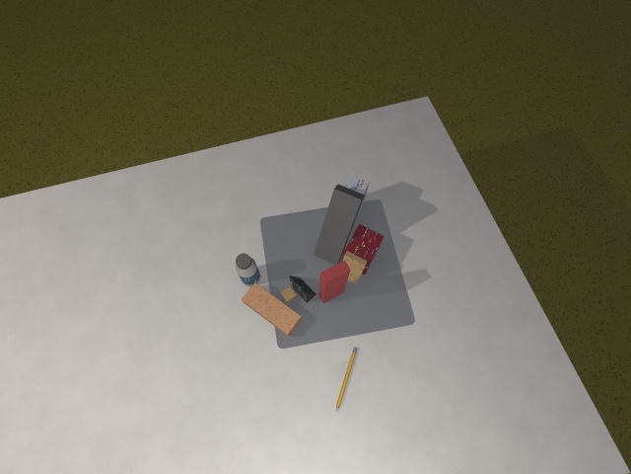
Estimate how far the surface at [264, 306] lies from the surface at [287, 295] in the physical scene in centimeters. 5.4
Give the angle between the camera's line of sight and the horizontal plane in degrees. 67
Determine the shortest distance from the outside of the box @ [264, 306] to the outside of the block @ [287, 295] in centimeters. 0.8
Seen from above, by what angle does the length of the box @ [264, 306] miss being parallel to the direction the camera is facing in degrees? 55
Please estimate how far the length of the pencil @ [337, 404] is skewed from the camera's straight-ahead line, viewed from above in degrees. 18
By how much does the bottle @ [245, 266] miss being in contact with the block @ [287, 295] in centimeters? 5.8
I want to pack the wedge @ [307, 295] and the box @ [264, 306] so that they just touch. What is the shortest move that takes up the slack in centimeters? 3.5
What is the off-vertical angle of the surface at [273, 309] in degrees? 90
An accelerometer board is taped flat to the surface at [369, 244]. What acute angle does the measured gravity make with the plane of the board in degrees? 90
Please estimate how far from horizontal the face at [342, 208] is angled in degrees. 58
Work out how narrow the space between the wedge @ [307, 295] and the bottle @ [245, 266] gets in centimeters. 7.0
